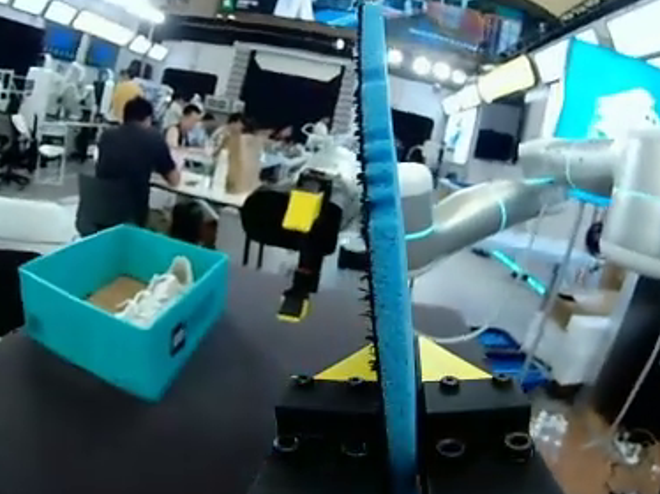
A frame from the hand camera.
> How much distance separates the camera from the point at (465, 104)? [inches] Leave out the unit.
233.1
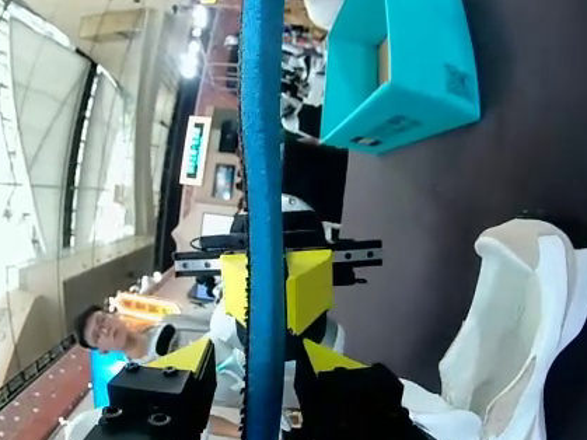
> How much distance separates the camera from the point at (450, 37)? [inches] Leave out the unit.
11.9
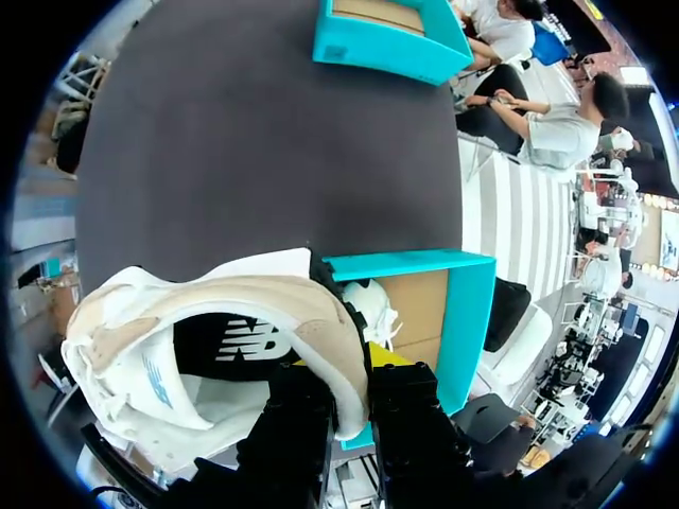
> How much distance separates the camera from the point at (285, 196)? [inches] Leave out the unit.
14.1
